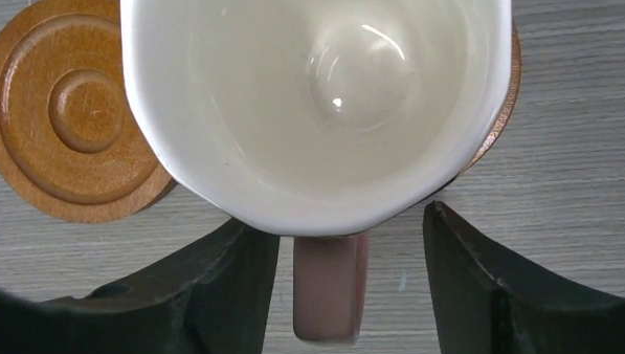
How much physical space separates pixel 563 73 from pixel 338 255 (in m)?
0.146

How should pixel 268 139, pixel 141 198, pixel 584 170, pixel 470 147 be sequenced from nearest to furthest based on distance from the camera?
1. pixel 470 147
2. pixel 268 139
3. pixel 584 170
4. pixel 141 198

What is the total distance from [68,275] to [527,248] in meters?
0.231

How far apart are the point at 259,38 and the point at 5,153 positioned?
181mm

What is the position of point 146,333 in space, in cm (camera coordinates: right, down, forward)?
(-2.1, 2.0, 6.2)

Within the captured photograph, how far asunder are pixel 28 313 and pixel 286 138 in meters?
0.081

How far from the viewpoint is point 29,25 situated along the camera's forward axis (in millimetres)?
225

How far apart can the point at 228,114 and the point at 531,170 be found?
149 millimetres

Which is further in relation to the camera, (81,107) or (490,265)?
(81,107)

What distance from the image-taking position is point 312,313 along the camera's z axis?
11.3cm

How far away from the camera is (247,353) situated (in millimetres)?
113

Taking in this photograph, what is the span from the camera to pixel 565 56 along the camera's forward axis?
0.188 metres

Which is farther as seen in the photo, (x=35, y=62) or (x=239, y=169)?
(x=35, y=62)

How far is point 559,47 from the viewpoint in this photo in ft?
0.618

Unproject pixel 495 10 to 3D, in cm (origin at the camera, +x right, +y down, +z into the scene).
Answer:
(3.4, -3.1, 8.0)

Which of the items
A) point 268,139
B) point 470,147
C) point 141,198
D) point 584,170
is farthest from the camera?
point 141,198

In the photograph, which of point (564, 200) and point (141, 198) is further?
point (141, 198)

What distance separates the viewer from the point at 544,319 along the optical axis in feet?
0.172

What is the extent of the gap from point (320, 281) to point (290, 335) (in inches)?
5.12

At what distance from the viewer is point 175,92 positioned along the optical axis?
0.329ft

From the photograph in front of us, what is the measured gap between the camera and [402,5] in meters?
0.115

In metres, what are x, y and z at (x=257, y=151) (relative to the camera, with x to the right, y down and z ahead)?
(-0.013, -0.006, 0.110)

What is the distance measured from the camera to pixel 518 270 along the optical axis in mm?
85
